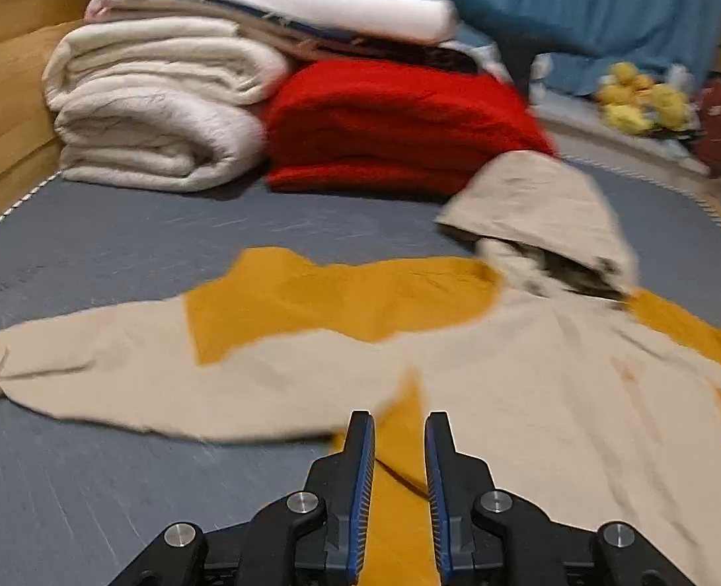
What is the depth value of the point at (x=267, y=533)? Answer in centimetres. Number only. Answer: 6.8
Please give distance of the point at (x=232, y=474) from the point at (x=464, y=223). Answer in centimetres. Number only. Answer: 41.1
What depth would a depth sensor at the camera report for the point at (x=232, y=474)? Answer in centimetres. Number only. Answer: 30.1
